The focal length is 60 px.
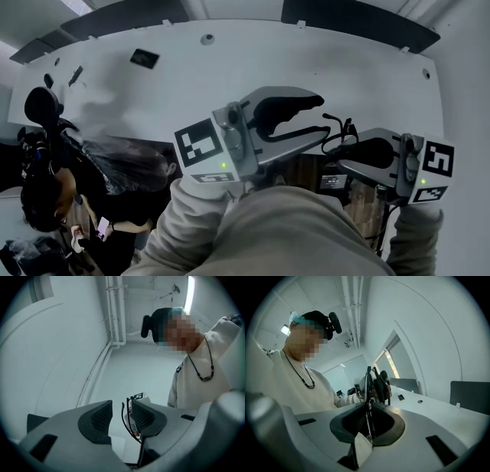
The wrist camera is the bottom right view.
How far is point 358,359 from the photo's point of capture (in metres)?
2.647

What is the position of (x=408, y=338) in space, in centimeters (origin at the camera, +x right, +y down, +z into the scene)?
(50.5, -44.8, 58.3)

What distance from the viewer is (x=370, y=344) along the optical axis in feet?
6.243

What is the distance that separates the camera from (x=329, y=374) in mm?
2448

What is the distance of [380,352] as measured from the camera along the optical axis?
1635mm

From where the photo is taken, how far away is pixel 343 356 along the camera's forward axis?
2545mm

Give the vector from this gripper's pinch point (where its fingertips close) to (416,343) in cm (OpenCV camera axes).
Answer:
(56.2, -40.6, 39.8)

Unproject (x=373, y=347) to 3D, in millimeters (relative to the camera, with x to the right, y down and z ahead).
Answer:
(170, -848, 1784)

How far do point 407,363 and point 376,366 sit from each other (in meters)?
1.752

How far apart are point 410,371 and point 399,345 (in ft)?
1.862

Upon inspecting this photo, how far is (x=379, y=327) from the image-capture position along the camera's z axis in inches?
39.23

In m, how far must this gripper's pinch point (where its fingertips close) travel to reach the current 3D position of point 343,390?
2.792

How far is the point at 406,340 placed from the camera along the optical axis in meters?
0.602

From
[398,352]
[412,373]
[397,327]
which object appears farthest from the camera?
[398,352]

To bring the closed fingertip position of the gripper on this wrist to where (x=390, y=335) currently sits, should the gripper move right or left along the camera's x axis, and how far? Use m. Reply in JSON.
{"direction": "right", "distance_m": 0.379}

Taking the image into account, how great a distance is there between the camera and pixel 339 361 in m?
2.517

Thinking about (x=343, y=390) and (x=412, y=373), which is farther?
(x=343, y=390)

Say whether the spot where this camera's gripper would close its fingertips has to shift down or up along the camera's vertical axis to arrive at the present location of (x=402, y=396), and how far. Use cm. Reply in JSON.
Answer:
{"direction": "down", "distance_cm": 31.4}

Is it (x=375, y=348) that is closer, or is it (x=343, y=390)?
(x=375, y=348)

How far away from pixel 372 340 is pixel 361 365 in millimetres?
1280

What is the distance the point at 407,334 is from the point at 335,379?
9.540 ft

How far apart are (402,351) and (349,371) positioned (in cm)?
222.3

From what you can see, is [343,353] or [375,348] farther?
[343,353]

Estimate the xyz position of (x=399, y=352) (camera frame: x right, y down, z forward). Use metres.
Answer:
(0.648, -0.455, 1.104)

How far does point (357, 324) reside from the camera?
1.339m

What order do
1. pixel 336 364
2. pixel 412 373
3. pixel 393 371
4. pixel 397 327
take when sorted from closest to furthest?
pixel 397 327 < pixel 412 373 < pixel 393 371 < pixel 336 364

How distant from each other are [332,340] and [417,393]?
3.622m
